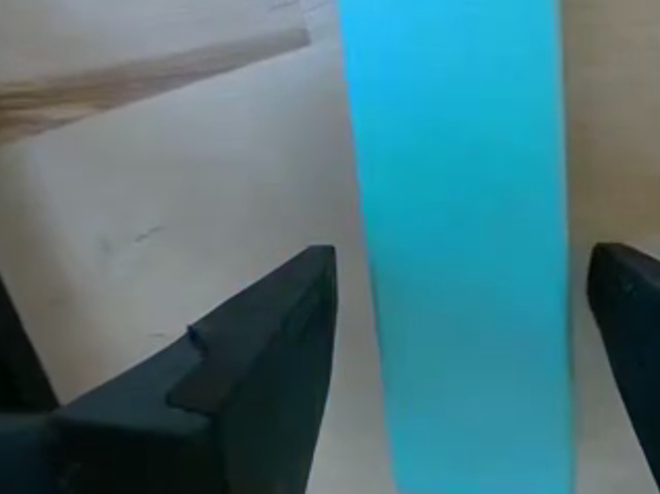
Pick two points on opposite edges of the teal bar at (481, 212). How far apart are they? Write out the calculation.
Actual size ≈ 2.8 cm
Edges: (364, 224), (567, 204)
Size in the image = sqrt((567 - 364)^2 + (224 - 204)^2) = 204 px
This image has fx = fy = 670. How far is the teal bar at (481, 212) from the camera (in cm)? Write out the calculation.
Distance from the camera = focal length * actual size / size in the image = 670 * 2.8 / 204 = 9.2 cm
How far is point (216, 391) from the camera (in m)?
0.061
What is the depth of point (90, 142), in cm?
12.2
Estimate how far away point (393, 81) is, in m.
0.089
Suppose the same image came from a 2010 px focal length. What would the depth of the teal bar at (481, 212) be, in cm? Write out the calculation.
Distance from the camera = focal length * actual size / size in the image = 2010 * 2.8 / 204 = 27.6 cm
